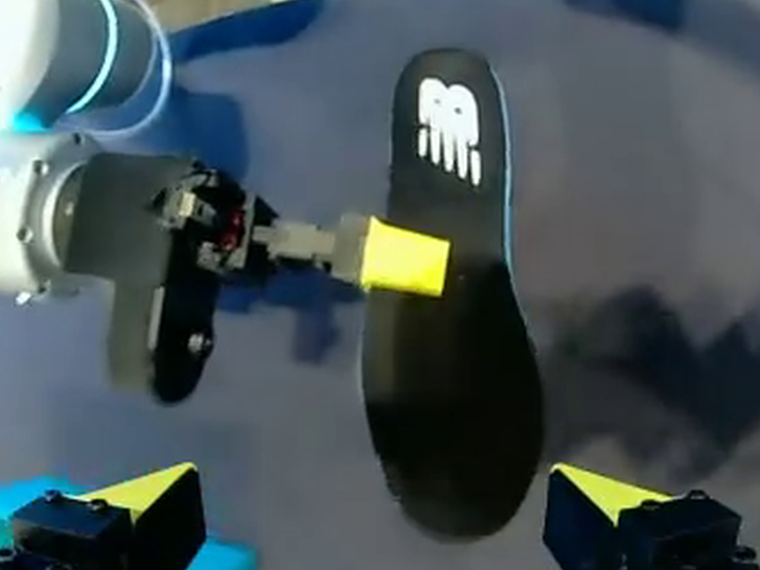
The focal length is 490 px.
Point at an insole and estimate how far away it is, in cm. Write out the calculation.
Position in the image: (449, 301)
Endpoints: (368, 305), (511, 287)
Span in the image = √((511 − 368)² + (305 − 287)²) = 144 px
Physical span ≈ 6.6 cm
Depth = focal length × physical span / span in the image = 490 × 6.6 / 144 = 22.5 cm
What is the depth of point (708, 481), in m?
0.339
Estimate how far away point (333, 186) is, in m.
0.473
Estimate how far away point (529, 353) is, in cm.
21.5
